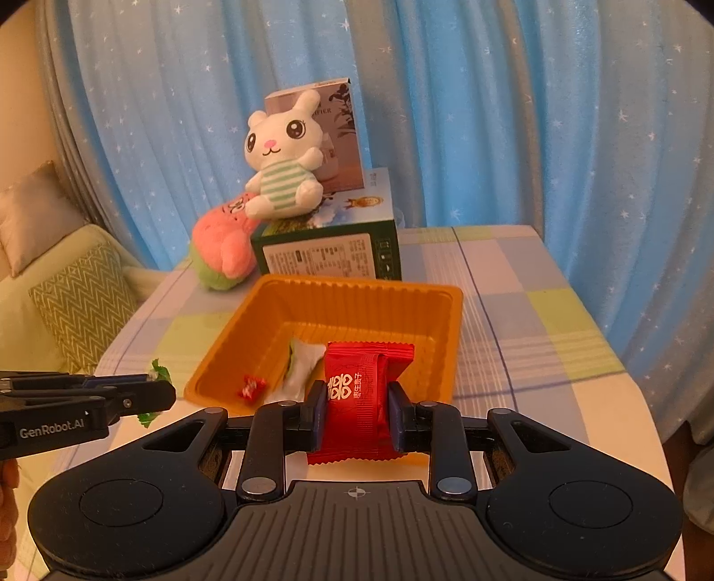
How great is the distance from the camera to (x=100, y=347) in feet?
3.159

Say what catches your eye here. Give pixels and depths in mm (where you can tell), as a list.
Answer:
- sofa (22,320)
- red snack packet (364,393): 130 mm

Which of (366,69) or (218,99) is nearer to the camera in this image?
(366,69)

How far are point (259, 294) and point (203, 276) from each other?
186 mm

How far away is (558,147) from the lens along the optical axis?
0.526 m

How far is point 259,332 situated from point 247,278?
0.692 feet

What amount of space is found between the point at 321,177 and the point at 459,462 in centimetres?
52.3

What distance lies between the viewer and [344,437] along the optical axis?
12.7 cm

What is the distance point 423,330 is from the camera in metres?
0.412

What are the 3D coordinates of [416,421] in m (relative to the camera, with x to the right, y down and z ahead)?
(0.018, 0.035, 0.098)

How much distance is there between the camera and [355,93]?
21.71 inches

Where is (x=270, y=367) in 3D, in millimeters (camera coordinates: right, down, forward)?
(-112, 75, 418)

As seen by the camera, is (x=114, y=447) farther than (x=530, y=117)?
No

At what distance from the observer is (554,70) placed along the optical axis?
0.427 m

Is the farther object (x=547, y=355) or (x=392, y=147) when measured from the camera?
(x=392, y=147)

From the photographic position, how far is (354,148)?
1.605ft

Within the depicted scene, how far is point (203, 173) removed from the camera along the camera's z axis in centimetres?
85.1

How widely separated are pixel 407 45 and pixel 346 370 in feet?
2.046
